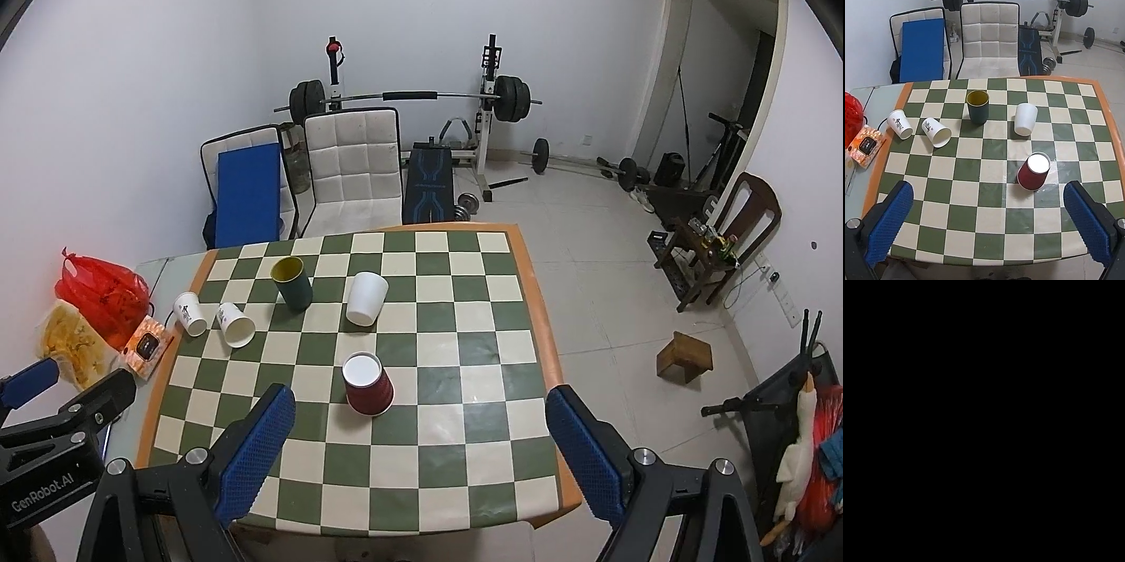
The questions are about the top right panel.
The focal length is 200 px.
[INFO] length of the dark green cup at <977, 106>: 12.2 centimetres.
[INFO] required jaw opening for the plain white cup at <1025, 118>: 7.0 centimetres.
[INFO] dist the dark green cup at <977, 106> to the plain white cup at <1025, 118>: 15.7 centimetres.
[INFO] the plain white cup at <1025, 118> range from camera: 62.0 centimetres.
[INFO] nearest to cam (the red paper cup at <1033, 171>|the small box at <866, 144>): The red paper cup.
